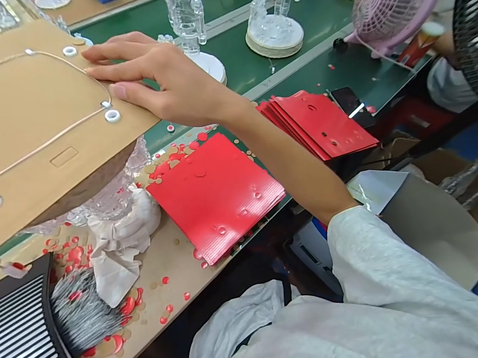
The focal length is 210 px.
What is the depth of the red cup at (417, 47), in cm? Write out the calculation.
Opposite edges: (438, 23), (402, 63)
Physical size ≈ 19.2 cm
Size in the image = √((438 − 402)² + (63 − 23)²) = 54 px
Depth = focal length × physical size ÷ size in the image = 210 × 19.2 ÷ 54 = 74.7 cm
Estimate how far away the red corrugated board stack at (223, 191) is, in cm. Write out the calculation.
Opposite edges: (170, 154), (246, 233)
Physical size ≈ 24.9 cm
Size in the image = √((246 − 170)² + (233 − 154)²) = 110 px
Depth = focal length × physical size ÷ size in the image = 210 × 24.9 ÷ 110 = 47.5 cm
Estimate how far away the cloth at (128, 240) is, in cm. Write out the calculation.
Opposite edges: (143, 189), (100, 297)
Physical size ≈ 24.3 cm
Size in the image = √((143 − 100)² + (297 − 189)²) = 116 px
Depth = focal length × physical size ÷ size in the image = 210 × 24.3 ÷ 116 = 44.0 cm
